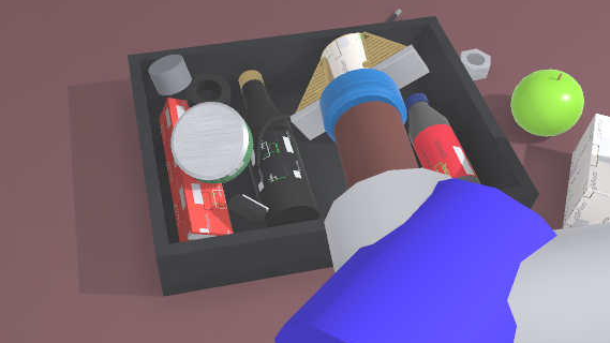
The real-world distance between the bottle located at (436, 140) and the cylinder located at (169, 74) is approximately 0.318 m.
Between the bottle located at (436, 140) and the point at (491, 95), the one that lies farther from the camera is the point at (491, 95).
From the lens, the can located at (211, 143) is about 0.715 m away.
The depth at the cylinder located at (169, 74) is 0.785 m.
Of the two, the point at (314, 323) and the point at (192, 188), the one nearest the camera is the point at (314, 323).
The estimated depth of the point at (169, 184) from the camera is 0.793 m.
From the lens, the point at (607, 157) is about 0.772 m away.
